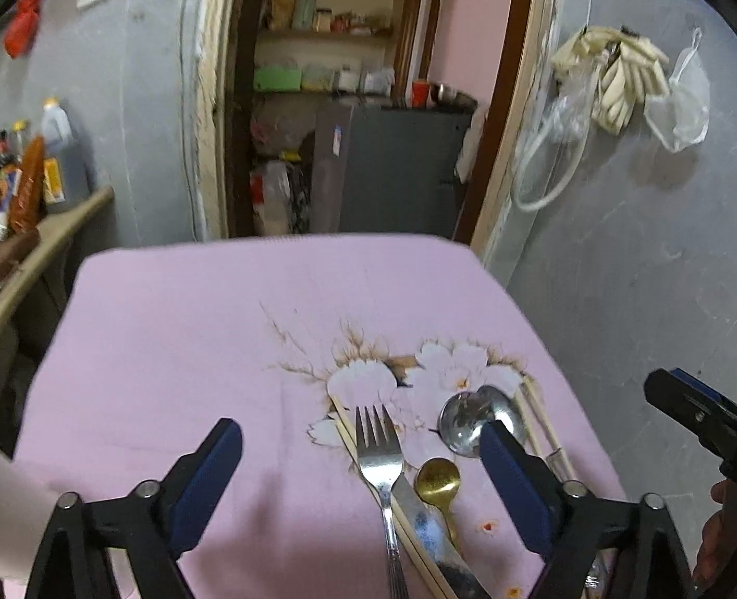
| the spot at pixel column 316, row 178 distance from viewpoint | 52.2in |
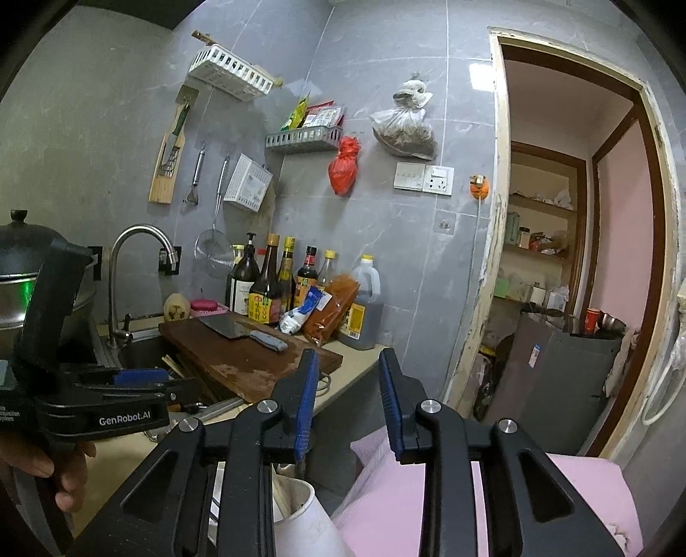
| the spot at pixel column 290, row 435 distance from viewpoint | 2.9in |
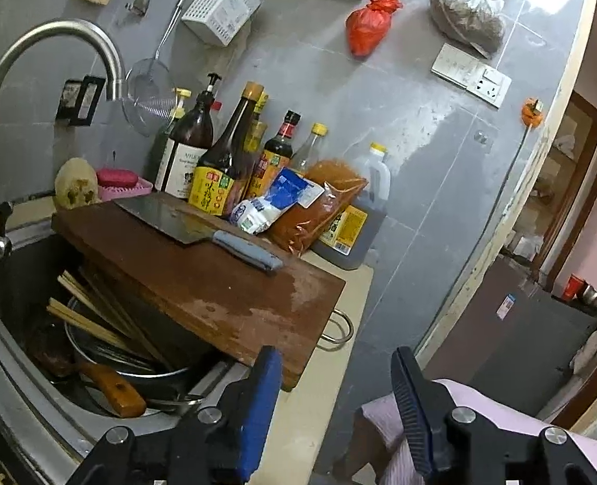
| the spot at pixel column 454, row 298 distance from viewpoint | 26.4in |
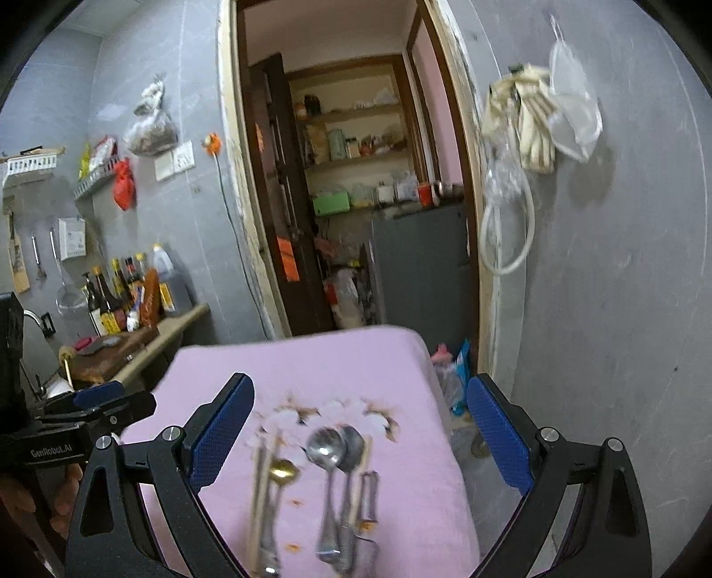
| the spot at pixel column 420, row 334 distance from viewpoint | 49.7in |
